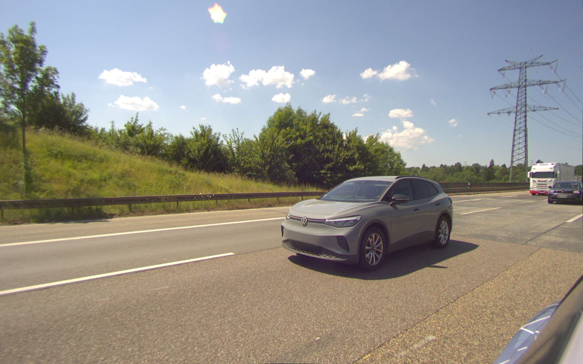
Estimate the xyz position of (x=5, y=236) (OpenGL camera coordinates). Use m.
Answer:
(-7.29, -1.44, -7.80)

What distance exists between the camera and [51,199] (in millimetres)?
11099

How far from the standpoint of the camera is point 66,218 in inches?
438

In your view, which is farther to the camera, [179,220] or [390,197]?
[179,220]

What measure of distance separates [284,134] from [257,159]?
4405mm

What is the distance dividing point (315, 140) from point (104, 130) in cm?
1994

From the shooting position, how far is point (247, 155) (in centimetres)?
3098

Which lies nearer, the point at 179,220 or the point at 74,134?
the point at 179,220

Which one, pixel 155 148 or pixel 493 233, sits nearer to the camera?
pixel 493 233

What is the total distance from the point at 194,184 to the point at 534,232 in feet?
53.9

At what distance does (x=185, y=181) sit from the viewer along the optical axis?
18.6 m

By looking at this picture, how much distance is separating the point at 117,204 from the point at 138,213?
2.16 meters

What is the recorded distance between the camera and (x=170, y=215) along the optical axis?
1239 centimetres

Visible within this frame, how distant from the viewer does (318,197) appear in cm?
641

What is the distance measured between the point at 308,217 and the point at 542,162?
144ft

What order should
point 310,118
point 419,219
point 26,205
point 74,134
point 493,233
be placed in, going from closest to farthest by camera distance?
1. point 419,219
2. point 493,233
3. point 26,205
4. point 74,134
5. point 310,118

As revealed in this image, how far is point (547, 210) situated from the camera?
14.8 metres

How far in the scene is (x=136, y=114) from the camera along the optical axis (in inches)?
1087

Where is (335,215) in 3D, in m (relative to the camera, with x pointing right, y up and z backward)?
(0.81, -0.61, -5.13)

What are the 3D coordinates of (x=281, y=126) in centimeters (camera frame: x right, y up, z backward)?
(-61, 529, -3148)

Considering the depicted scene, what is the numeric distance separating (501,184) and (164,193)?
172ft

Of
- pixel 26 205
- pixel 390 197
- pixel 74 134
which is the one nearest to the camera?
pixel 390 197

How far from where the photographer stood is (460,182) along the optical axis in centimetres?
3818
